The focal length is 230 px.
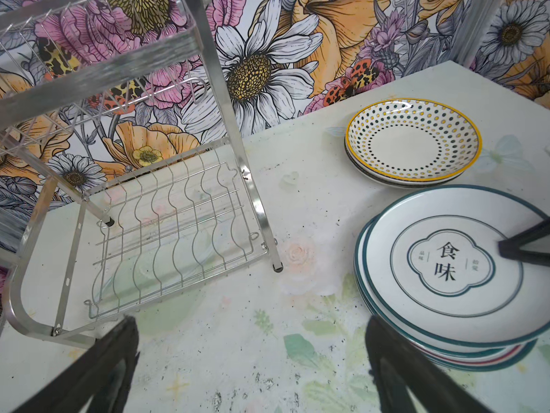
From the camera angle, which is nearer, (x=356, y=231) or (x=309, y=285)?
(x=309, y=285)

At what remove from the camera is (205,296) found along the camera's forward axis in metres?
0.37

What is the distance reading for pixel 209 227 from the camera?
17.44 inches

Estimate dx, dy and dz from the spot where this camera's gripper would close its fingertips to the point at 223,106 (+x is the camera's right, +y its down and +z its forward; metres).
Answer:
(-0.041, -0.140, 0.126)

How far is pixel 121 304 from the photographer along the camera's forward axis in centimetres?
37.7

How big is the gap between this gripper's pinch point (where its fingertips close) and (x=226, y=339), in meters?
0.28

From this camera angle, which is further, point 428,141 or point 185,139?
point 185,139

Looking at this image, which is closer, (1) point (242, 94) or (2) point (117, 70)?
(2) point (117, 70)

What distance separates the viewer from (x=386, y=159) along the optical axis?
44.5cm

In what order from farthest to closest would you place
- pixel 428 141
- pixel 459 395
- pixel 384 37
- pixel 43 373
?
pixel 384 37 > pixel 428 141 > pixel 43 373 > pixel 459 395

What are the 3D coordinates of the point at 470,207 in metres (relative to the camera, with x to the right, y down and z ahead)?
(0.278, 0.001, 0.365)

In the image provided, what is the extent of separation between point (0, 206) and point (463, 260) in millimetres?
887

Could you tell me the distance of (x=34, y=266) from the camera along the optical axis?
440mm

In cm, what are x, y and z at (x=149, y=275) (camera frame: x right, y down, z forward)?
(-22.8, 11.5, 40.1)

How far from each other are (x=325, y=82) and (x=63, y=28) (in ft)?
1.68

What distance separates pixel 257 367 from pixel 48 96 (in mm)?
340

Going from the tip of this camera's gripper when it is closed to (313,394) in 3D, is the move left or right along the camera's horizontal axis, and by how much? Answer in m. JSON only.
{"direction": "right", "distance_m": 0.055}

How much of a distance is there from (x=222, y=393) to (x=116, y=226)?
14.56 inches

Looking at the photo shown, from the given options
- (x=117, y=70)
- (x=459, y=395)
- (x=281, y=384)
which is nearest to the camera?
(x=459, y=395)

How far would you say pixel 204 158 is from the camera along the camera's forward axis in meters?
0.55

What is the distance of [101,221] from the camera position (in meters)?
0.46

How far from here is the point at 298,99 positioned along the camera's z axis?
22.72 inches

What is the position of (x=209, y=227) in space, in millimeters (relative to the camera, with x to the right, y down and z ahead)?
(-131, 38, 443)

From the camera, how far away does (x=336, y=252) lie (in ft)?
1.28

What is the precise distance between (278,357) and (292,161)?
34.5cm

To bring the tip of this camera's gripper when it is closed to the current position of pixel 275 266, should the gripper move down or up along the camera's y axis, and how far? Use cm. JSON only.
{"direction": "down", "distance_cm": 3.8}

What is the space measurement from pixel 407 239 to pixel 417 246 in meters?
0.01
